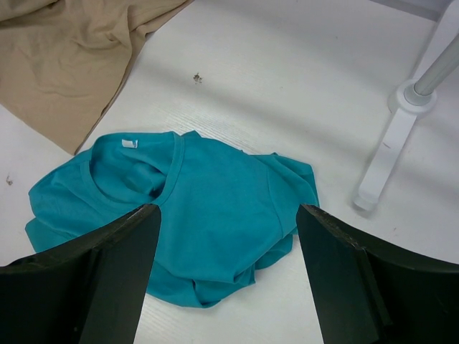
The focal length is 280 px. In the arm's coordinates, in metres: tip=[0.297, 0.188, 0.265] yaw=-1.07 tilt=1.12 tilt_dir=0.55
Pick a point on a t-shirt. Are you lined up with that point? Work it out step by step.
T-shirt: pixel (228, 202)
Going straight down, the gripper lands at: (245, 231)
Offset right in the picture ~ -0.021 m
Offset up in the picture ~ 0.037 m
Picture right, in the arm's axes = (cos(yaw), sin(yaw)) = (cos(-1.07), sin(-1.07)) = (0.480, -0.877)
Picture up, in the arm's axes = (-sin(yaw), cos(yaw)) = (0.877, 0.480)
Move = offset right * picture right + offset up * picture up = -0.021 * (0.480, -0.877) + 0.037 * (0.877, 0.480) = (0.022, 0.036) m
New position = tip + move = (0.297, 0.188) + (0.022, 0.036) = (0.319, 0.224) m
Length of the move = sqrt(0.022**2 + 0.036**2) = 0.042 m
Lined up (within 0.02 m)? 0.042 >= 0.02, so no
